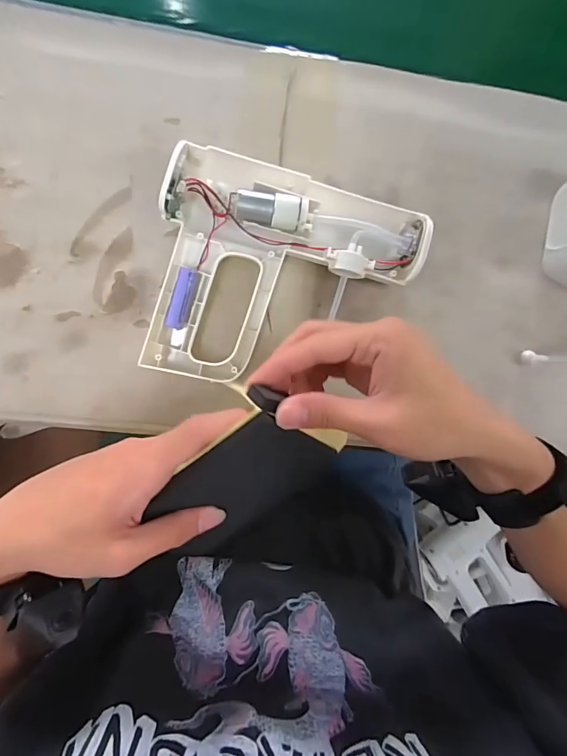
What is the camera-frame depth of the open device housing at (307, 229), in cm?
34.0
